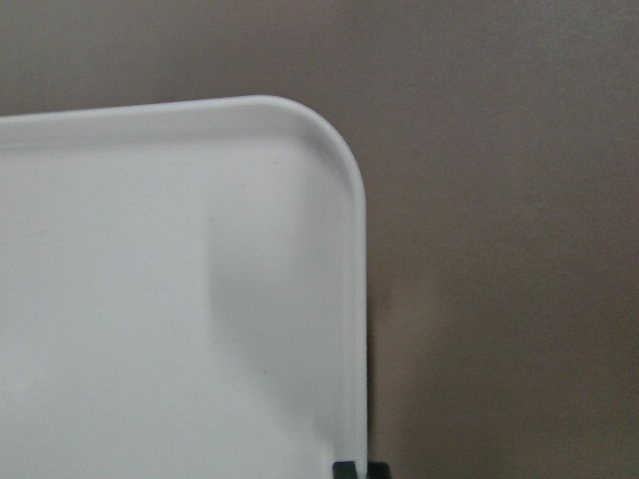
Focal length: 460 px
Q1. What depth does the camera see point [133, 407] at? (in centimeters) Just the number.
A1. 19.6

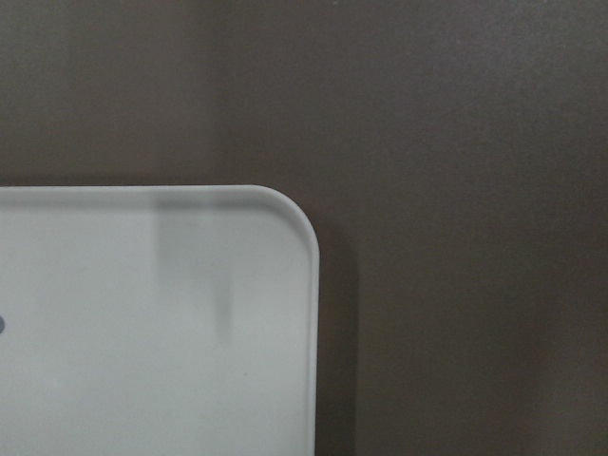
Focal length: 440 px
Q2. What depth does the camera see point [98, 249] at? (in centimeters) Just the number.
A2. 24.5

